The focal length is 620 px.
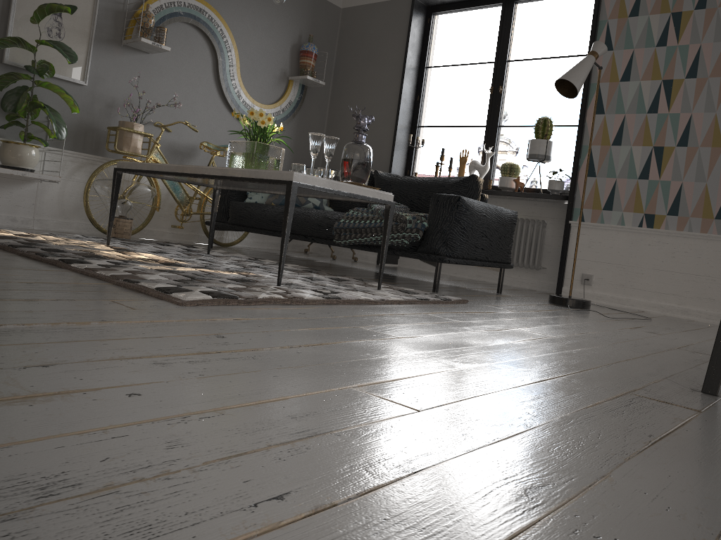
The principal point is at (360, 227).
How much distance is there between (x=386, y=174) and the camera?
475 centimetres

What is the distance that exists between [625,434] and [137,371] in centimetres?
87

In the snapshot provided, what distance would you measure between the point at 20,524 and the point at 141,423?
29 centimetres

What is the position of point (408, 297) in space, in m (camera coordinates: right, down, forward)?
(0.22, 0.32, 2.87)

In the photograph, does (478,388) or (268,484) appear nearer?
(268,484)

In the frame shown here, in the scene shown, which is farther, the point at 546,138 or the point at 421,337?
the point at 546,138

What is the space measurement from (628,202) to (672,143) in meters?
0.50

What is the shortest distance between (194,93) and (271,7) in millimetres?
1228

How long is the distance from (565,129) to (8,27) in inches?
1427

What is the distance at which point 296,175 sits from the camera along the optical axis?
2.62 meters

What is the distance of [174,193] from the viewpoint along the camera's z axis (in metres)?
5.06

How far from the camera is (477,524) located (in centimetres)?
67

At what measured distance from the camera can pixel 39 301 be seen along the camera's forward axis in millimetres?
1624

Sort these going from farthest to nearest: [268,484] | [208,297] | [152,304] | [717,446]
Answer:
[208,297], [152,304], [717,446], [268,484]

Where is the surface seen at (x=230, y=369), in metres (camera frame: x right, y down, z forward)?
(-0.25, 0.27, 1.20)

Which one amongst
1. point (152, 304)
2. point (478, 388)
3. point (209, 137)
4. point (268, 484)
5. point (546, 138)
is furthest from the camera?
point (209, 137)

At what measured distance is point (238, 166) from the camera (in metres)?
3.26

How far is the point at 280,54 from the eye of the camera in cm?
604

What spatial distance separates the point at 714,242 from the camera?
4.21 m

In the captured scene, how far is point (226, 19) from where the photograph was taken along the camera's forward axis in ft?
18.1

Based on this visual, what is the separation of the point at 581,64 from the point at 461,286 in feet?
5.48

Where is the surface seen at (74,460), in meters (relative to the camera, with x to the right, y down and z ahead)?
(-0.32, 0.26, 0.69)

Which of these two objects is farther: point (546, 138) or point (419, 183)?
point (546, 138)
